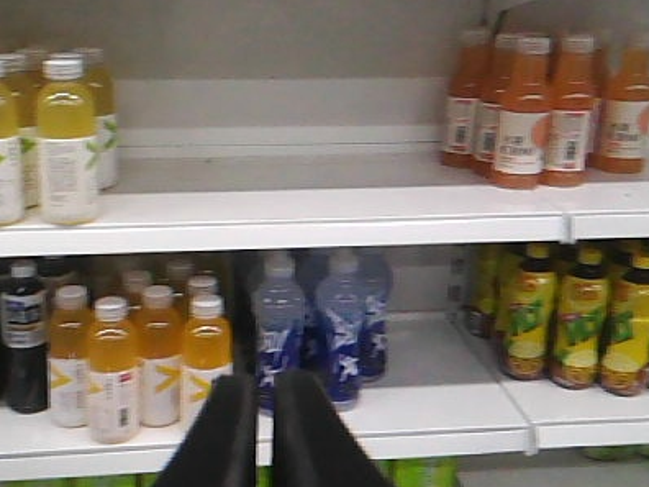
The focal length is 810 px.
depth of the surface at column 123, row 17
about 113.4 centimeters
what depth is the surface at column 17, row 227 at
about 92.4 centimeters
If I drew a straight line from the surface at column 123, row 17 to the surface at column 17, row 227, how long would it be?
about 37.7 centimeters
